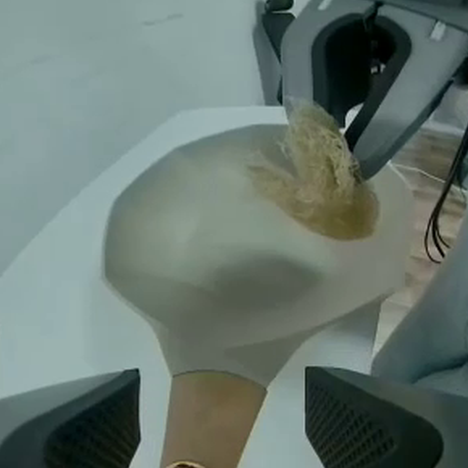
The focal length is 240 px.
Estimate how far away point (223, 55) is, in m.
1.250
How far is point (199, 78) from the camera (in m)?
1.139
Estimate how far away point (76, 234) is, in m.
0.440
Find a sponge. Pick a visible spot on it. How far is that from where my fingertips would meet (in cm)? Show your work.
Where the fingertips would meet: at (243, 372), depth: about 11.0 cm
Sponge: at (323, 191), depth: about 8.8 cm
Ahead = object depth - fingertip depth = 8.8 - 11.0 = -2.2 cm
Right of the fingertips: about 2.9 cm
Down from the fingertips: about -8.0 cm
Total distance = sqrt(ahead^2 + right^2 + down^2) = sqrt((-2.2)^2 + 2.9^2 + (-8.0)^2) = 8.8 cm
